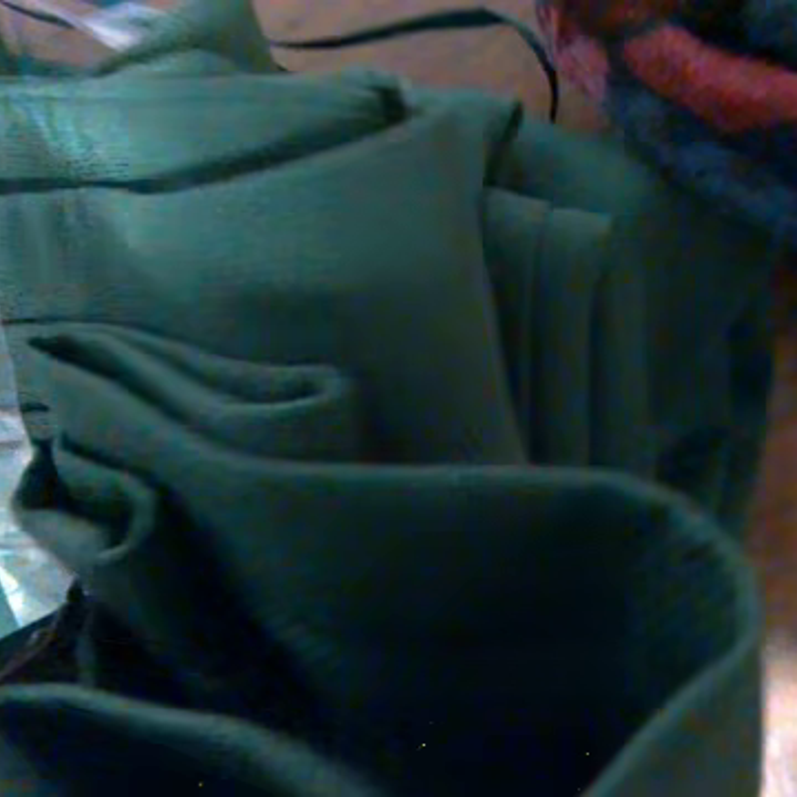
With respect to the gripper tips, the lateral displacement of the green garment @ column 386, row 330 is 0.011 m left.
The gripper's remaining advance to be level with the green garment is 0.013 m.
